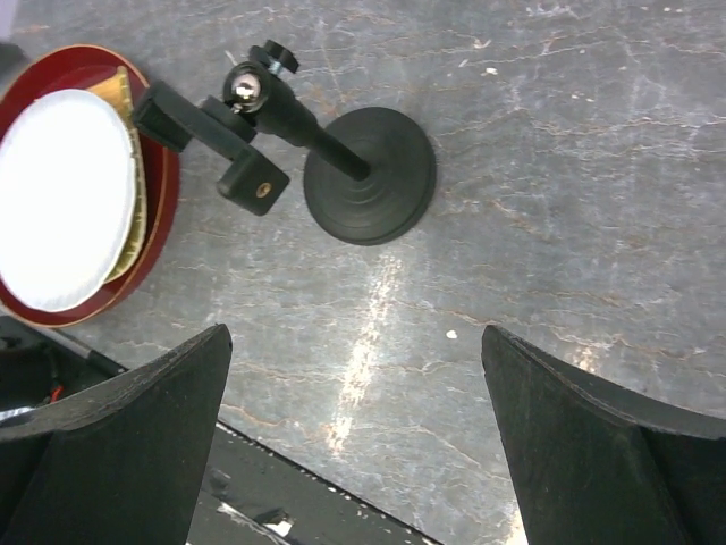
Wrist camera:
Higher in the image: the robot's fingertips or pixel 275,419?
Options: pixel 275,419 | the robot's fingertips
the robot's fingertips
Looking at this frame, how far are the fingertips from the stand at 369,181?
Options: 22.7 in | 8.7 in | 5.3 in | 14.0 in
8.7 in
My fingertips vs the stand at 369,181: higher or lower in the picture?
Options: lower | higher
lower
